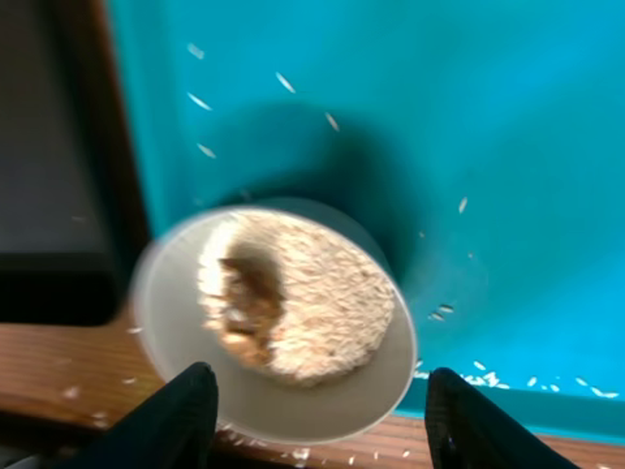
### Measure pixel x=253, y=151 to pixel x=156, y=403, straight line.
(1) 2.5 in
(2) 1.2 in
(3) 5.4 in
3

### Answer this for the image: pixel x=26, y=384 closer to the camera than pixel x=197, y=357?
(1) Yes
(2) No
2

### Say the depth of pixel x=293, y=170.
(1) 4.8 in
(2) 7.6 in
2

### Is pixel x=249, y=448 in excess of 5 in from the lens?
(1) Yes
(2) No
1

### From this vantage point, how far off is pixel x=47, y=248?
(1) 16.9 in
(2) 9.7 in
2

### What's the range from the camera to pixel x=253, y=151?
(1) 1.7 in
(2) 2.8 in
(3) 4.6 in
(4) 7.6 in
4

